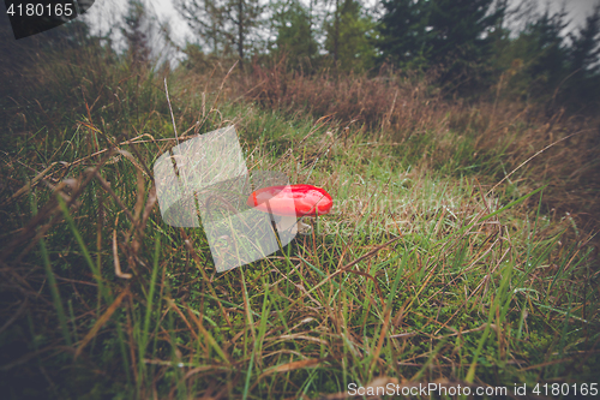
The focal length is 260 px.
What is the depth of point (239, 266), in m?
0.36
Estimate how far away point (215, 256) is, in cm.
36.4
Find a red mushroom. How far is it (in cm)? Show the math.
Pixel: (292, 203)
Endpoints: (247, 201), (333, 206)
Span in pixels = √((333 - 247)² + (206 - 201)²) = 86 px
Actual span ≈ 12.0 cm
Depth = focal length × actual span / span in pixels = 260 × 12.0 / 86 = 36.3 cm
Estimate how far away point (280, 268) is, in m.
0.39
